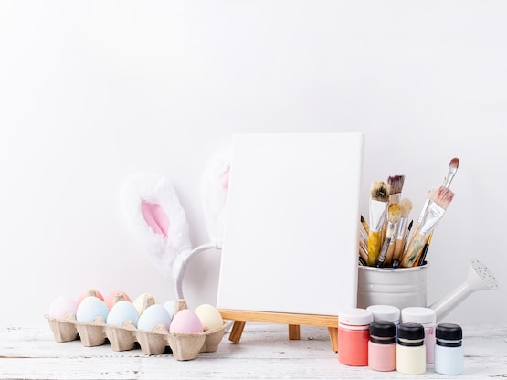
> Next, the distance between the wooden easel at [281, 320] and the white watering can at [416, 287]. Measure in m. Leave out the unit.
0.19
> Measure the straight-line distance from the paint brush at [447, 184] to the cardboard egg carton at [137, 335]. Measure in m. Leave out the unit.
0.48
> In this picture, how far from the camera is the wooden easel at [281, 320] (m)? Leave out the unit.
1.44
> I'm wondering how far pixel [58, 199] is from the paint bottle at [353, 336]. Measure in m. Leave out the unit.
0.53
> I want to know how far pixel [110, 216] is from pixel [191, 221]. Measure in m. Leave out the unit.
0.13
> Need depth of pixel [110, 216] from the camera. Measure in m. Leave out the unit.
1.64
